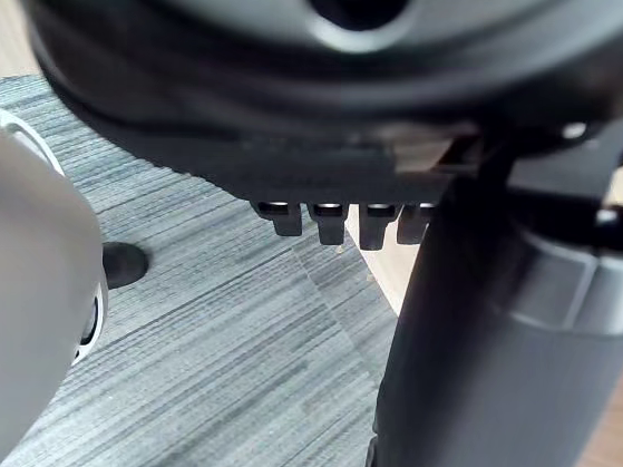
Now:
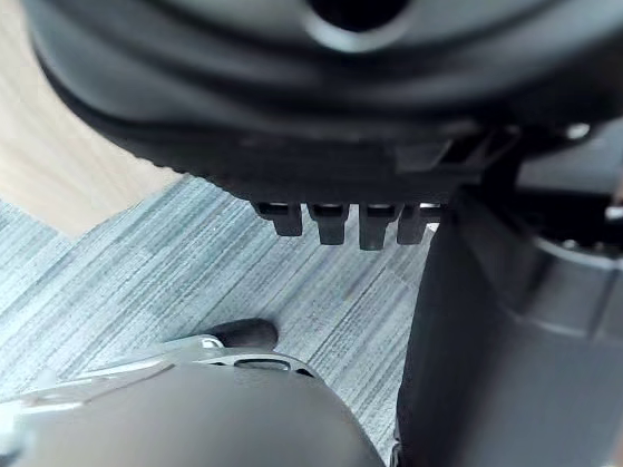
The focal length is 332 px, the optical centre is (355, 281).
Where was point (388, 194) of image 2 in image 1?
on the gripper
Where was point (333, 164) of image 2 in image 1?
on the gripper
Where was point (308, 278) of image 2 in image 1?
[206, 228]
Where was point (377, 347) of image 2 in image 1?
[253, 320]
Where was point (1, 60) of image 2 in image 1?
out of view
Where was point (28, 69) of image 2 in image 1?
out of view
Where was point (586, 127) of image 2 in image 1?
on the gripper
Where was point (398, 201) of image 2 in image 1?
on the gripper
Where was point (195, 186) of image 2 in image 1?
hidden
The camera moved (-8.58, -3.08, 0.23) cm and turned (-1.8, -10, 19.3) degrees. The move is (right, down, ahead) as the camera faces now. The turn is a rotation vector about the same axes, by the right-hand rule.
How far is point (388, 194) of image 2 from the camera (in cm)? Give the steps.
In image 1: it moves with the camera, so can't triangulate
Depth ≈ 7.0 cm
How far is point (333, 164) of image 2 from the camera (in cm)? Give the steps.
In image 1: it moves with the camera, so can't triangulate
Depth ≈ 5.3 cm
